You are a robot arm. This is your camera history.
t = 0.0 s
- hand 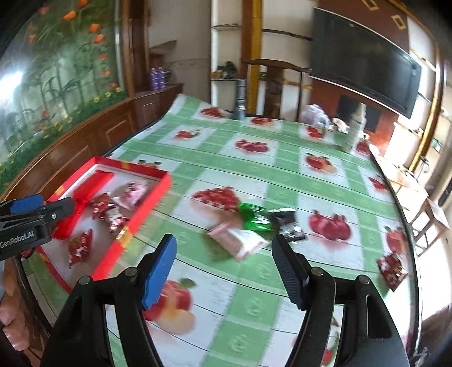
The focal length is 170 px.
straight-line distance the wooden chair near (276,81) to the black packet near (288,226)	41.4 in
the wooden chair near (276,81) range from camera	36.4 in
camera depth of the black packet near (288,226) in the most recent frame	9.2 in
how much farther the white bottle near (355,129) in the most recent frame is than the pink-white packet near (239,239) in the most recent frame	7.0 in
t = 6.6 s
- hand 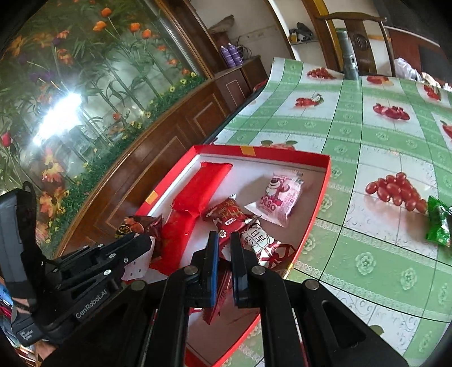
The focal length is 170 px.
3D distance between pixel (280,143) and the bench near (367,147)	5.7 in
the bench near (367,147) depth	7.2 in
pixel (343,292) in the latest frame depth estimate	4.2 in
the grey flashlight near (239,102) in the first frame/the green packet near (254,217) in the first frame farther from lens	The grey flashlight
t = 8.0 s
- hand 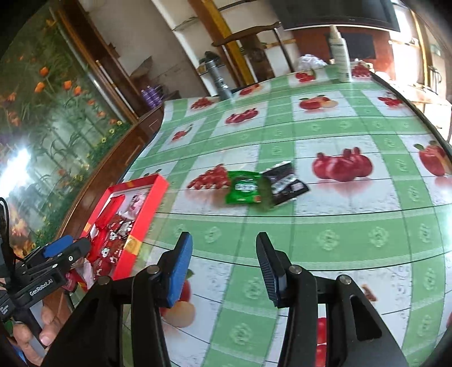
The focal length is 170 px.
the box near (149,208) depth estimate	10.8 in
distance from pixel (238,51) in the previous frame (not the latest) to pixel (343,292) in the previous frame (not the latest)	62.7 in
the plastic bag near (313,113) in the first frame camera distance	47.8 in
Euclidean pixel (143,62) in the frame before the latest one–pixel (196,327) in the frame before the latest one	51.0 in
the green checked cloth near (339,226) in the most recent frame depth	5.8 in
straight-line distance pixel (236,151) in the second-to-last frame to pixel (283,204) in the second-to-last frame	5.4 in
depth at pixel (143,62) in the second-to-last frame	32.3 in
